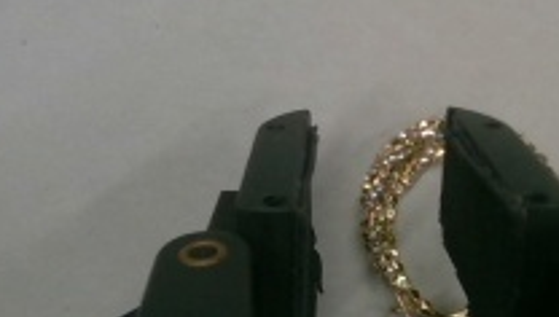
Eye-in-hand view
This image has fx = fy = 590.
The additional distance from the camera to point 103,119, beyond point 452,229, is 2.0 centimeters.
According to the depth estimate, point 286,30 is 13.7 centimeters from the camera.
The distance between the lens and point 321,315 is 11.3 centimeters.
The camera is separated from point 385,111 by 13.0 centimeters.
